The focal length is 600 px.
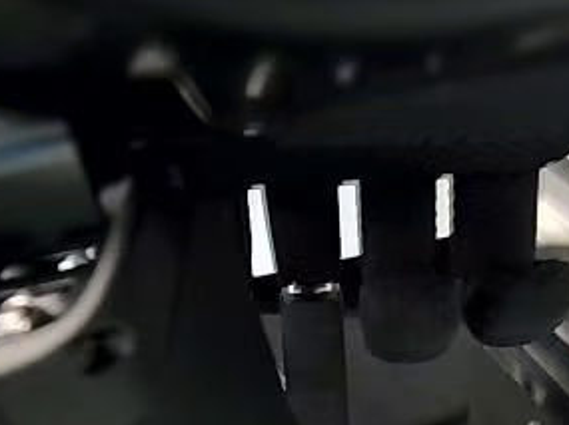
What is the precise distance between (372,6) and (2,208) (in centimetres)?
3.4

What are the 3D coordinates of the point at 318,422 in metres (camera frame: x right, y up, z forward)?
(0.007, -0.043, 0.119)

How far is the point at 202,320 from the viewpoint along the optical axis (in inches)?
2.60

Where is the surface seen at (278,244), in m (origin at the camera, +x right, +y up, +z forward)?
(-0.001, -0.007, 0.132)

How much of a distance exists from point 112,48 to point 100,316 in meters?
0.021

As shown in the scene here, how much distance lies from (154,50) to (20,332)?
0.025 metres

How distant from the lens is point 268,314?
161mm

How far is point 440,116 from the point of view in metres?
0.062

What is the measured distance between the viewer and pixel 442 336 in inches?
4.80

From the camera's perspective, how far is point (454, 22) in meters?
0.050

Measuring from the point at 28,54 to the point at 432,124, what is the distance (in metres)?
0.037

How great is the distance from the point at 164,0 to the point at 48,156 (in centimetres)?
1.6

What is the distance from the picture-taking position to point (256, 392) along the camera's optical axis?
0.073 meters

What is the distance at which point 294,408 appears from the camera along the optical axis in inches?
4.63

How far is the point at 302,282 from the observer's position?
133mm

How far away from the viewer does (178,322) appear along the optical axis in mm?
62

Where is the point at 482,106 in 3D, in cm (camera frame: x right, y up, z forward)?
(1.9, 1.0, 6.0)
